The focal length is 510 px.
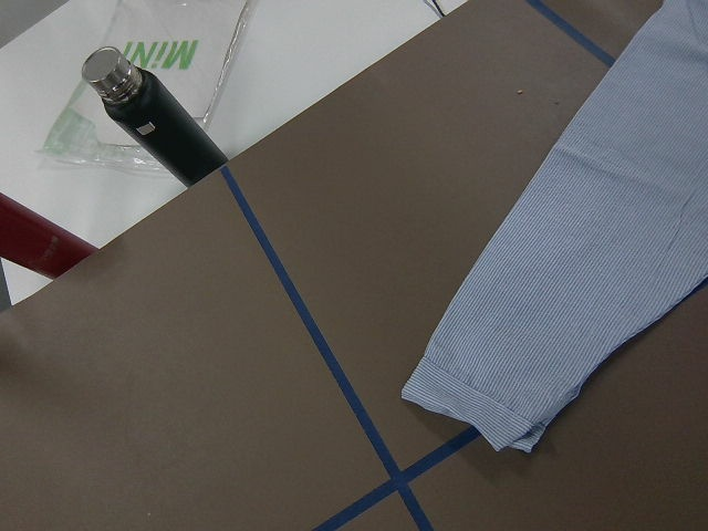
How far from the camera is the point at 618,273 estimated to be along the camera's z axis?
44.4 cm

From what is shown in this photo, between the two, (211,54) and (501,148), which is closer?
(501,148)

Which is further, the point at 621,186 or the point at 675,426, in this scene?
the point at 621,186

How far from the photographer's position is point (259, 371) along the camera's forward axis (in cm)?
49.8

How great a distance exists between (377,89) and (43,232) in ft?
1.416

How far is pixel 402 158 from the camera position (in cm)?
54.4

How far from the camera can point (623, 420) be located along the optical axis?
0.402 meters

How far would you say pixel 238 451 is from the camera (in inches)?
18.68

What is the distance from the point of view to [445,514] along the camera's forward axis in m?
0.410

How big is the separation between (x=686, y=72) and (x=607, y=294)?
9.56 inches

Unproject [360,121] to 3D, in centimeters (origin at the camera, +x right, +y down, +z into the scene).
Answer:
(0.6, -16.5, 57.7)

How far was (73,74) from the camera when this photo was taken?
91.1cm

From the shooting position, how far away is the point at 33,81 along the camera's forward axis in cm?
93.5

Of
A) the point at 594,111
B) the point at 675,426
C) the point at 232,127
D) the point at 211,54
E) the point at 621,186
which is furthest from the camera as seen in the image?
the point at 211,54

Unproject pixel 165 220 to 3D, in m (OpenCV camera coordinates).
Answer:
(-0.220, -0.056, 0.598)

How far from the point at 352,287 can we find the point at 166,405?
219 millimetres

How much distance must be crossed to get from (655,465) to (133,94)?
2.018 ft

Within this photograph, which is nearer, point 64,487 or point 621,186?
point 621,186

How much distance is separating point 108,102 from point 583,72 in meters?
0.512

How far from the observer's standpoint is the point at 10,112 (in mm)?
920

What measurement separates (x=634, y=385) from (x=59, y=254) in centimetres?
64.1

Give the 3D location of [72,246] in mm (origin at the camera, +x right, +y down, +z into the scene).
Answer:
(-358, -28, 652)

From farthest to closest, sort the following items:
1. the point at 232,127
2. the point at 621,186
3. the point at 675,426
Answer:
the point at 232,127, the point at 621,186, the point at 675,426
